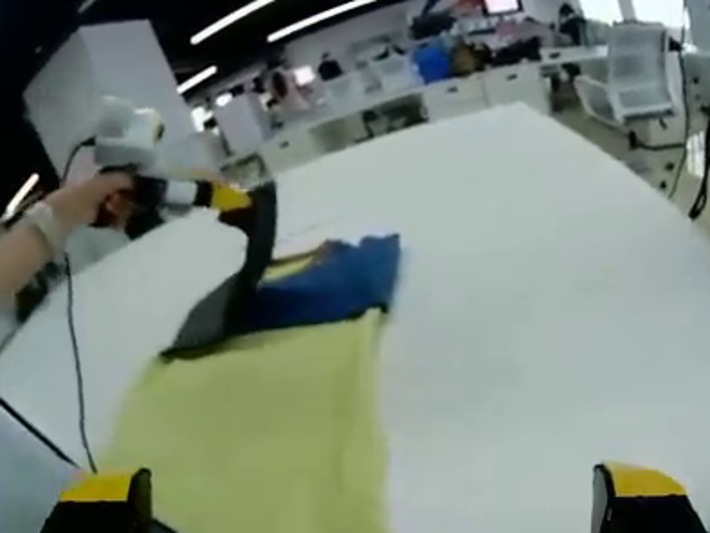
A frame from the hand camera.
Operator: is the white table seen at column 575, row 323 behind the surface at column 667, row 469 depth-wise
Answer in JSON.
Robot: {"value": true}
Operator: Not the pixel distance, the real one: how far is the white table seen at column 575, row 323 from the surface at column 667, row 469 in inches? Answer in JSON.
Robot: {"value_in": 5.9}
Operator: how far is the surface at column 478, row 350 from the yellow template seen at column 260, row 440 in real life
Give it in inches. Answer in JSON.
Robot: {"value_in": 8.0}
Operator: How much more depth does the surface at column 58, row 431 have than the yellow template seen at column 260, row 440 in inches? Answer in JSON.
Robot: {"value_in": 5.5}
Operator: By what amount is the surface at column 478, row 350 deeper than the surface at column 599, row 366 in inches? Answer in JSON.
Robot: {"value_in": 2.6}
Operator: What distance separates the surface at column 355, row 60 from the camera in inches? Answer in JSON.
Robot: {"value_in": 229.7}
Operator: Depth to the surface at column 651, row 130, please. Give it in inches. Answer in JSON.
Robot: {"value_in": 72.8}
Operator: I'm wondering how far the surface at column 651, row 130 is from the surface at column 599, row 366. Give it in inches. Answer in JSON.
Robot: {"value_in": 102.1}
